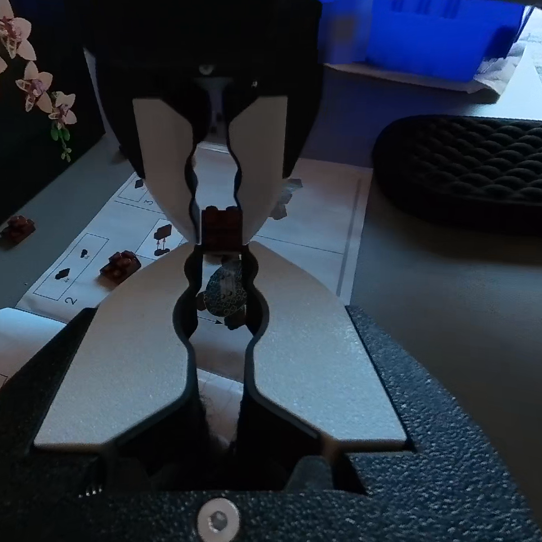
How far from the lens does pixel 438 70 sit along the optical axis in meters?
0.39

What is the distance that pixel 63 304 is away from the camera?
0.19m

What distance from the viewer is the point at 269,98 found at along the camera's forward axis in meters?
0.16

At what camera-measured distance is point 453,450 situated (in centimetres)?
6.7

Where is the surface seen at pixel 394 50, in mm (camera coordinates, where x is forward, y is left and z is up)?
(400, -122, 230)

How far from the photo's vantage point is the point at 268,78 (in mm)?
153

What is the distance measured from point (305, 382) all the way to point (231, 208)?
0.08 meters

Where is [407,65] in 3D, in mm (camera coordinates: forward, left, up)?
(403, -136, 214)

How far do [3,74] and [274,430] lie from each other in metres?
0.26

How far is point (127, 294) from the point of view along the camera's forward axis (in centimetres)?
9.5

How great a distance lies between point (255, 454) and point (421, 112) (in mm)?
346

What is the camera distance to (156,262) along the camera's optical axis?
110 millimetres

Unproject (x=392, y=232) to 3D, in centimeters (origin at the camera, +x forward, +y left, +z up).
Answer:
(25.3, -7.6, 2.6)

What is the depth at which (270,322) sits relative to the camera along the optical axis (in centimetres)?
9.0

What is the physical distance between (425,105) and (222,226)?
0.33 m

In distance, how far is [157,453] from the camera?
0.07m
